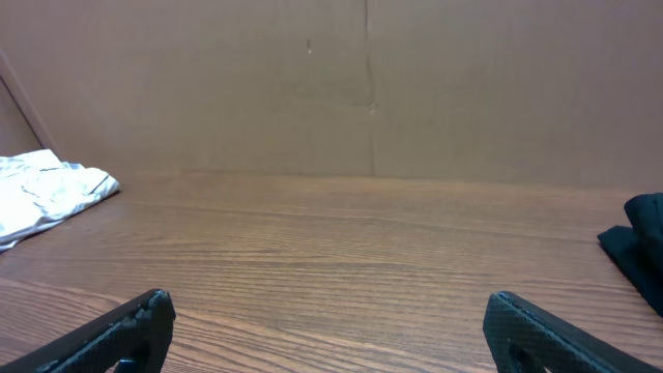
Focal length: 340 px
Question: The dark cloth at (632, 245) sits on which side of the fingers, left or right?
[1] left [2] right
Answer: [2] right

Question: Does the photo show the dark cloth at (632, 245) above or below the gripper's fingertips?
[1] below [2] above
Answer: [2] above

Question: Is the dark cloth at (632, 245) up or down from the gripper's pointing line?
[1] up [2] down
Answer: [2] down

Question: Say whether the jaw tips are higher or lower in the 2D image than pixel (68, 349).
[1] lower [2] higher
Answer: [2] higher

